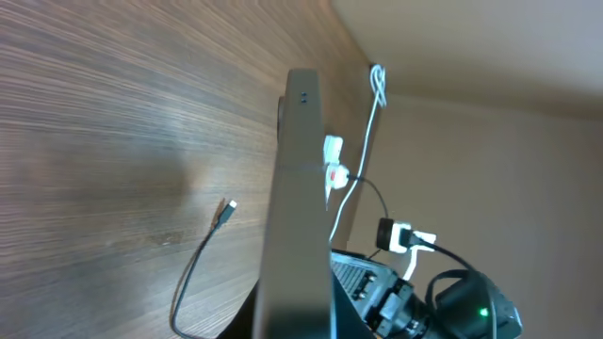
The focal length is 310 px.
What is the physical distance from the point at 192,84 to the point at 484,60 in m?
0.592

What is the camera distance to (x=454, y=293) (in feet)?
1.114

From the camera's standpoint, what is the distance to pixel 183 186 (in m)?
0.325

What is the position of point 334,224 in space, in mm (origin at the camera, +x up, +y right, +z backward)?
(-148, 89, -835)

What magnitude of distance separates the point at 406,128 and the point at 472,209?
305 mm

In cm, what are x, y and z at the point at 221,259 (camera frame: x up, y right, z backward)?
(-12.2, -11.0, -41.8)

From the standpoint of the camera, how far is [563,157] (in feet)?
2.611

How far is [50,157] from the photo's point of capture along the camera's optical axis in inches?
8.31

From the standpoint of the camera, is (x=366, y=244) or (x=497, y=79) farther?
(x=366, y=244)

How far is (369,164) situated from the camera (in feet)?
3.288

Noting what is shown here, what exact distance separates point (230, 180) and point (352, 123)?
0.454 metres

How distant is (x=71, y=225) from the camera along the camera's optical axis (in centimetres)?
23.3

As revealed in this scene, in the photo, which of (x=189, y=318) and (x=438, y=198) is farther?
(x=438, y=198)

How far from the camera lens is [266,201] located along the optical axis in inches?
19.09

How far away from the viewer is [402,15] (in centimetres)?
51.3

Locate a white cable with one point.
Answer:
(365, 142)

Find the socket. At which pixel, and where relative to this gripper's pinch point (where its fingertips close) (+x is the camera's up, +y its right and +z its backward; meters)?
[332,159], offset (0.056, 0.063, -0.538)

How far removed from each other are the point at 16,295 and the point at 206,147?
0.643 feet

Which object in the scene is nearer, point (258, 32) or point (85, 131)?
point (85, 131)
